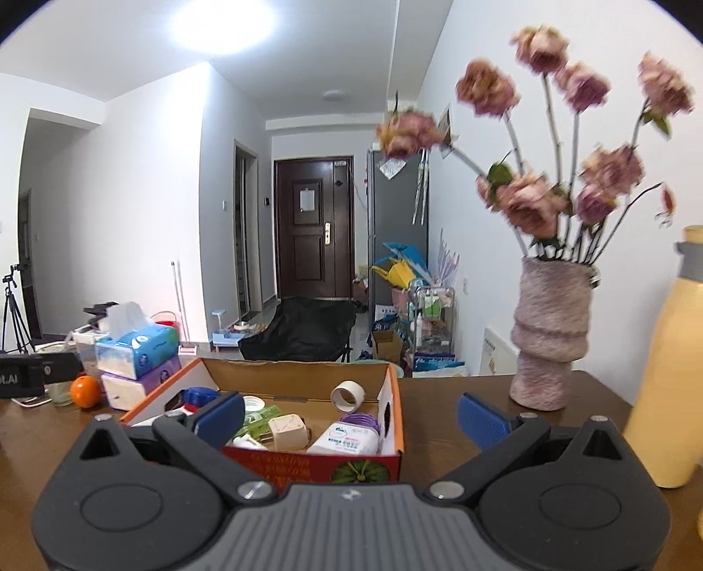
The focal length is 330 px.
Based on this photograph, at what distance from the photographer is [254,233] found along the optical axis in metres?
3.919

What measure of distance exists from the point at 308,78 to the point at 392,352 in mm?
2930

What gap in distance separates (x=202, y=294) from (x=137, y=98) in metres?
2.199

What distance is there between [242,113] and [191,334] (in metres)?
2.590

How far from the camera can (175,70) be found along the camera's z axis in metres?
2.057

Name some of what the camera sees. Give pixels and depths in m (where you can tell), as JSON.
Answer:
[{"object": "beige plug cube", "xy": [288, 432], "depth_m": 0.374}, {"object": "white pouch", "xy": [344, 439], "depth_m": 0.338}, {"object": "tape roll", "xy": [347, 395], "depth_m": 0.497}, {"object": "yellow bottle", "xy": [668, 381]}]

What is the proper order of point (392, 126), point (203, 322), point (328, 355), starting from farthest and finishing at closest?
point (203, 322), point (328, 355), point (392, 126)

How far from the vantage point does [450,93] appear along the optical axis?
173.3 cm

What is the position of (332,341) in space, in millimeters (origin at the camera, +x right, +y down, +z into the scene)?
(-105, 125, 1690)

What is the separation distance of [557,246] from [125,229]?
3318 mm

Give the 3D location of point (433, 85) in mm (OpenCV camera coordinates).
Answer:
(663, -1924, 2161)

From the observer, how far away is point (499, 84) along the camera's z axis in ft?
0.884

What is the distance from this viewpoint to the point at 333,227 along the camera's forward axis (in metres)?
4.586

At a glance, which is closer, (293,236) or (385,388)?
(385,388)

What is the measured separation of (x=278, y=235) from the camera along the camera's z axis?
15.232 feet

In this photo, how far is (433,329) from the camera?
2.000 m

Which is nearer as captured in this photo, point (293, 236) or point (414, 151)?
point (414, 151)

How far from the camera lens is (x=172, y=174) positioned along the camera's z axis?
2365 mm
